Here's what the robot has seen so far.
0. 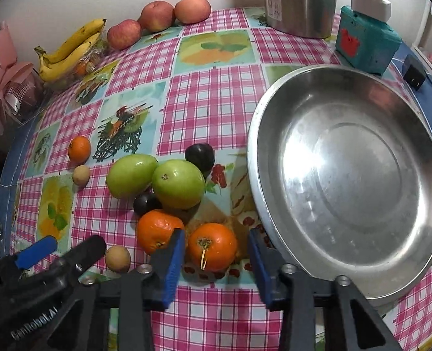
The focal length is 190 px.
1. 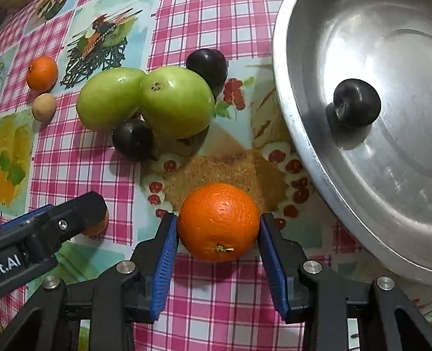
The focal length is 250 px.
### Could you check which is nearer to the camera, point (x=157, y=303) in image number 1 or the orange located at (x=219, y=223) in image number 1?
Point (x=157, y=303) in image number 1, it seems.

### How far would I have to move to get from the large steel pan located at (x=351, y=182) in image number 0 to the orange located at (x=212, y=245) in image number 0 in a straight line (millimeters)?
approx 137 millimetres

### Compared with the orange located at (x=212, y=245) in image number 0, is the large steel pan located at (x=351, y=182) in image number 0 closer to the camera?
no

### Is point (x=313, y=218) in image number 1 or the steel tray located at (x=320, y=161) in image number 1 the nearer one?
The steel tray located at (x=320, y=161) in image number 1 is the nearer one.

